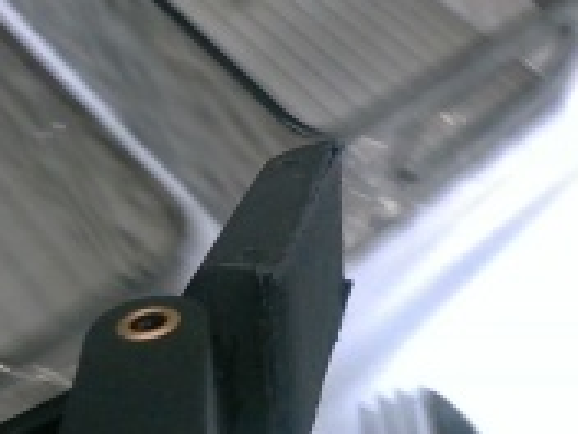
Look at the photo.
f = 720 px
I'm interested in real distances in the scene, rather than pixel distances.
Q: Distance from the spot at [73, 323] to the spot at [224, 294]? Roughly is fine. Reply in plain English.
A: Somewhere around 15 cm.
Q: From where this photo was taken, how far away is the spot at [244, 113]? Roughly is fine. Reply in plain English.
A: The spot at [244, 113] sits about 18 cm away.
Q: Of the spot at [224, 294] and the spot at [73, 323], which has the smaller depth? Reply in plain English.
A: Closer: the spot at [224, 294]
Q: Checking: how far is the spot at [54, 244] from my camera right now? Roughly is fine. Reply in plain English.
A: Roughly 23 cm from the viewpoint.
Q: How big is the depth gap between the spot at [490, 8] and the spot at [425, 277]? Roughly is fine. Reply in plain English.
A: Looks like 6 cm.
Q: Find the distance between the spot at [119, 139] and the camera. Roughly is fine. Reply in plain English.
A: 26 cm, roughly.
Q: In the actual world, the spot at [425, 277] is how far from the spot at [119, 139]? Roughly is fine. Reply in plain English.
A: Straight line: 11 cm.
